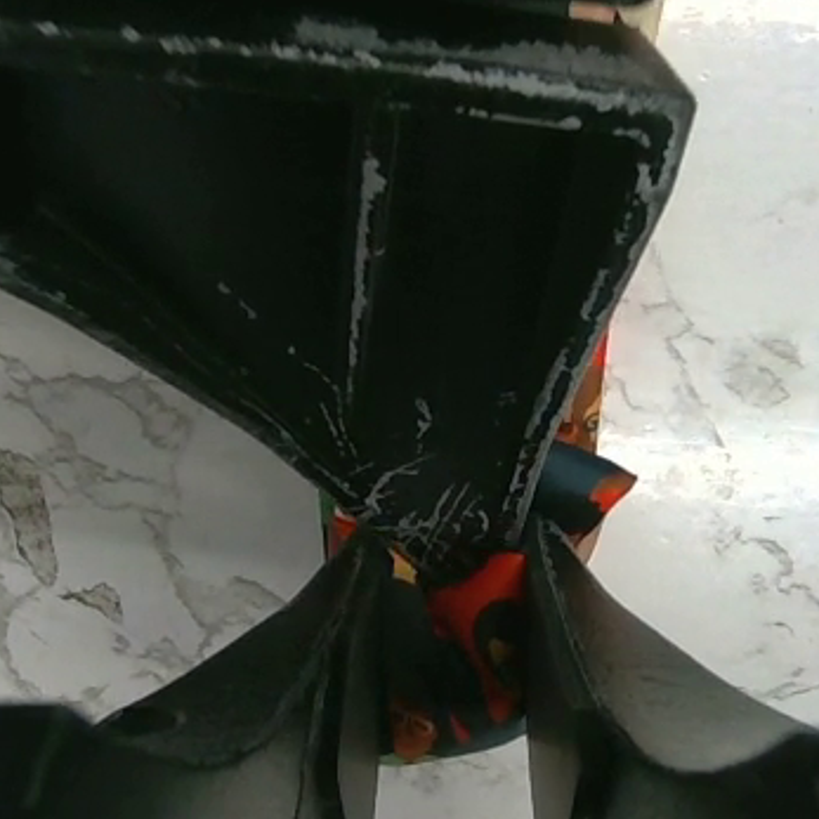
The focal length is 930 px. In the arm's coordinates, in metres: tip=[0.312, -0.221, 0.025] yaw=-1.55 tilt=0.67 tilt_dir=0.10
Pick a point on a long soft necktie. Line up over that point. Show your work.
Long soft necktie: pixel (456, 671)
Spot straight below the gripper: (461, 507)
Error right in the image ~ 0.002 m
Error up in the image ~ -0.014 m
Image right, in the arm's axes = (cos(yaw), sin(yaw)) = (cos(-1.55), sin(-1.55)) = (0.021, -1.000)
Image up, in the arm's axes = (-sin(yaw), cos(yaw)) = (1.000, 0.021)
Move = error right * image right + error up * image up = 0.002 * (0.021, -1.000) + (-0.014) * (1.000, 0.021) = (-0.014, -0.002) m
Target = tip + move = (0.312, -0.221) + (-0.014, -0.002) = (0.298, -0.223) m
Distance to move = sqrt((-0.014)**2 + (-0.002)**2) = 0.014 m
Lined up before moving (within 0.02 m)? 0.014 < 0.02, so yes
